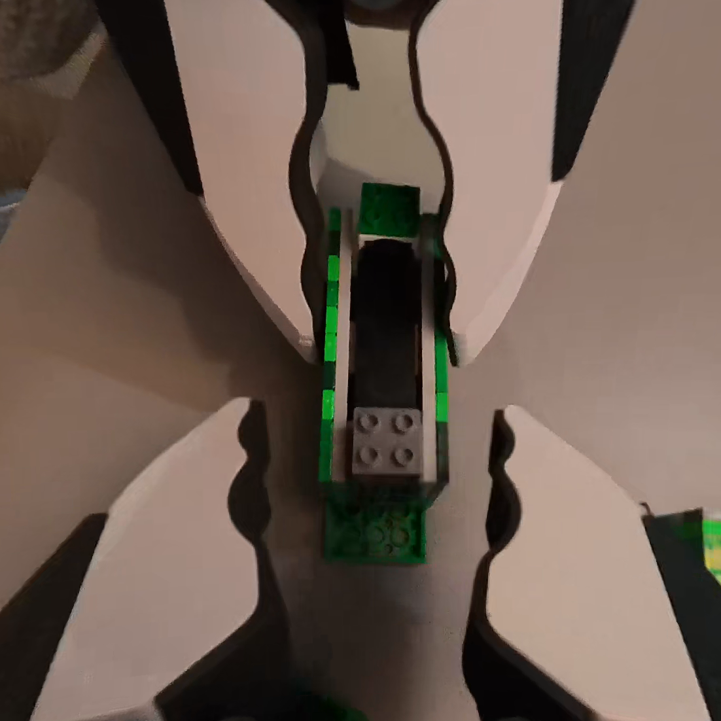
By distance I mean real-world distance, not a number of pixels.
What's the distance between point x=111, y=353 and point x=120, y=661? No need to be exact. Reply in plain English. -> The real-world distance between point x=111, y=353 and point x=120, y=661 is approximately 15 cm.
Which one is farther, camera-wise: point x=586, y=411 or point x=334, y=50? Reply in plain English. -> Out of point x=586, y=411 and point x=334, y=50, the one further from the camera is point x=586, y=411.
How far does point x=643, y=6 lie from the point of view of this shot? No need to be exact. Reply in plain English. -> The distance between the lens and point x=643, y=6 is 28 cm.
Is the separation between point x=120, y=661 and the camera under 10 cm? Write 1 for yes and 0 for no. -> 1
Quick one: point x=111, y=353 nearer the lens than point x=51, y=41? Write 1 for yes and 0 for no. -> 1
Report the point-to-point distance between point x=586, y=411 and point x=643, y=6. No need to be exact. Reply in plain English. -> Point x=586, y=411 and point x=643, y=6 sit about 21 cm from each other.
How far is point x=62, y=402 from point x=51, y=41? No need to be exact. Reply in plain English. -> In the real scene, point x=62, y=402 and point x=51, y=41 are separated by 19 cm, point to point.
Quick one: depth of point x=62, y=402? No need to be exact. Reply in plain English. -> The depth of point x=62, y=402 is 19 cm.
